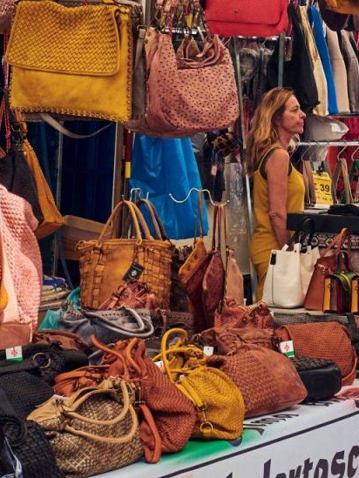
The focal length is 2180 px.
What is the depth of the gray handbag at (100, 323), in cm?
896.2
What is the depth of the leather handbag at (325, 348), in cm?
920.7
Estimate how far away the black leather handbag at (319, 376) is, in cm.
866.8
